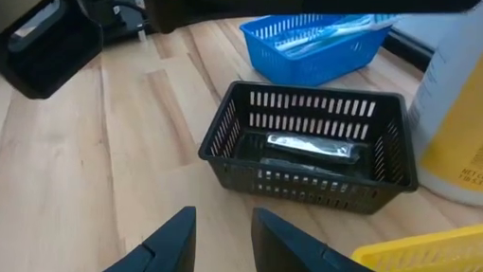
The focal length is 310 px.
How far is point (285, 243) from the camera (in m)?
0.077
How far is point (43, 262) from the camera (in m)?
0.259
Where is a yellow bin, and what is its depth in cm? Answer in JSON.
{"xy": [454, 257], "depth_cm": 18.3}
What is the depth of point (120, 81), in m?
0.446
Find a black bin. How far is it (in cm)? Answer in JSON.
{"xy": [361, 117], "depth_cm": 28.7}
